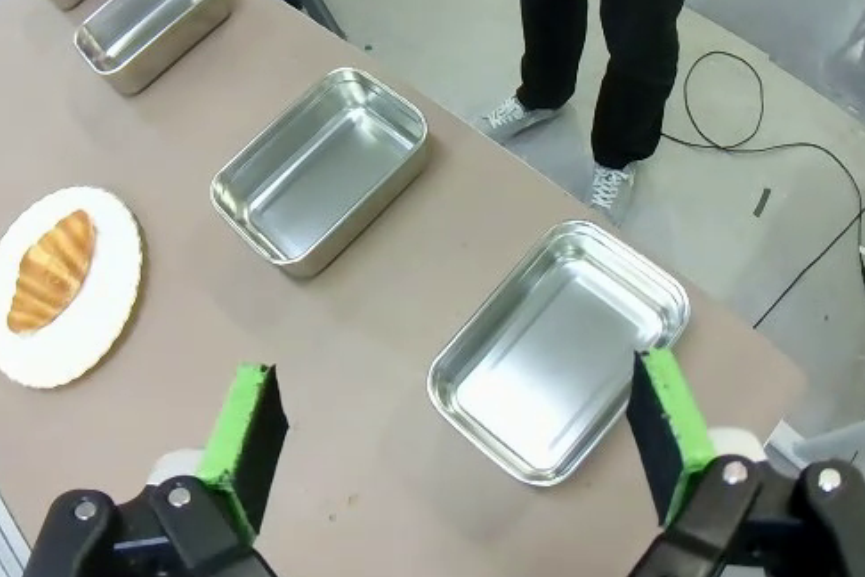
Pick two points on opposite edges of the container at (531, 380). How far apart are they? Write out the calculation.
Physical span ≈ 19.0 cm
Edges: (478, 445), (639, 257)
Span in the image = sqrt((639 - 478)^2 + (445 - 257)^2) = 248 px
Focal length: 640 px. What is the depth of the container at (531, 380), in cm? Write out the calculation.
Depth = focal length * physical span / span in the image = 640 * 19.0 / 248 = 49.0 cm
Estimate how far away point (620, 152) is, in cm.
142.1
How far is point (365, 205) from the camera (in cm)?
53.6
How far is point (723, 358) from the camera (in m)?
0.472
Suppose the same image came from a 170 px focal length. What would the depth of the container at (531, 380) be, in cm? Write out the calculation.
Depth = focal length * physical span / span in the image = 170 * 19.0 / 248 = 13.0 cm
